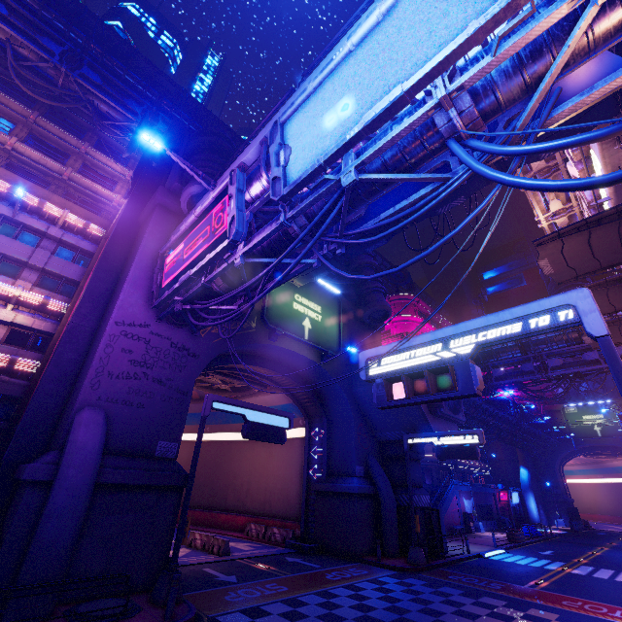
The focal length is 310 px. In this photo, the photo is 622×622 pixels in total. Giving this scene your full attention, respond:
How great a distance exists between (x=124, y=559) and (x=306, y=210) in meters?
14.3

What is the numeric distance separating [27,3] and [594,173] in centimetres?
5195

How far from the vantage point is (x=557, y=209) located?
80.7 feet

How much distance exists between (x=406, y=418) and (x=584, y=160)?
59.2 ft

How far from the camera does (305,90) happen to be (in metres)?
8.74

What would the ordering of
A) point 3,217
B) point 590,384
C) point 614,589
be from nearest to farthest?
1. point 614,589
2. point 3,217
3. point 590,384

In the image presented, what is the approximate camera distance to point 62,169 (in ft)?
111

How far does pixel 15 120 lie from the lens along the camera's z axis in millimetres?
32844

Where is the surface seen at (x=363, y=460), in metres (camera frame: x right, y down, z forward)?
(4.00, 11.27, 23.50)

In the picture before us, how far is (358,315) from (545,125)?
74.6 ft

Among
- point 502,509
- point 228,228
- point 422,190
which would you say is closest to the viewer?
point 422,190

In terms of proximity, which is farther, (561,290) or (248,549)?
(561,290)

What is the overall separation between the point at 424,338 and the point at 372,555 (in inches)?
778

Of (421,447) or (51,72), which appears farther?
(51,72)

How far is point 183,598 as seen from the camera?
11.3 meters

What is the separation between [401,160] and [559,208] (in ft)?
80.4

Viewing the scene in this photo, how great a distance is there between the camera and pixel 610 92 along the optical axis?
6070 millimetres

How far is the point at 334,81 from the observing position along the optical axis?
809 centimetres

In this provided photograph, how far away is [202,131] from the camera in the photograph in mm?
20516

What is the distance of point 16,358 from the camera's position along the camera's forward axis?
2081 centimetres

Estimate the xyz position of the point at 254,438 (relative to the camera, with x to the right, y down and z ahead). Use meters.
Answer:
(-2.78, 6.24, 15.19)

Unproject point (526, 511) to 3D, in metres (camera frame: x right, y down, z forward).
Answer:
(35.22, 32.83, 50.88)

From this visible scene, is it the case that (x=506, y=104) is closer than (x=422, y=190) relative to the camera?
Yes
